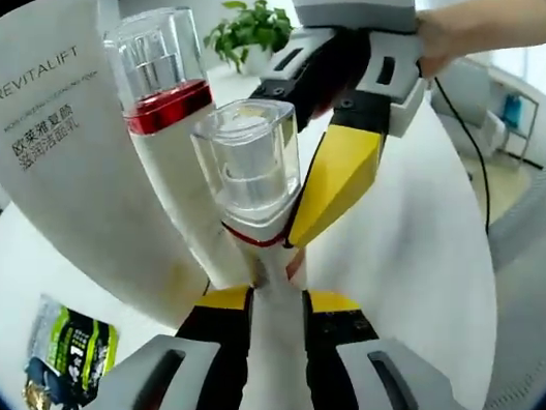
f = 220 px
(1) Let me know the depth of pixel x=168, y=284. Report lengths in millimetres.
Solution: 87
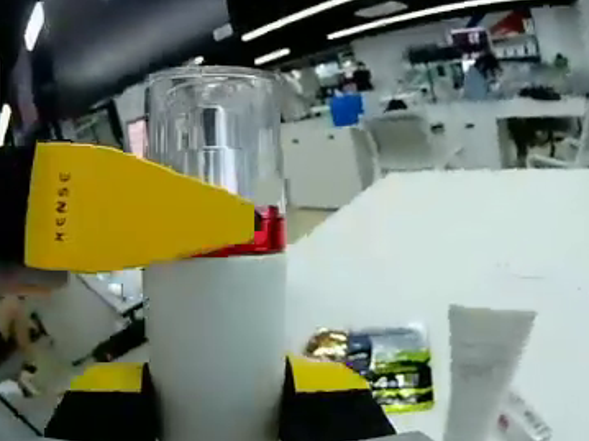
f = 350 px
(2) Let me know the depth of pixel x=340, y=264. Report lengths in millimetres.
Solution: 693
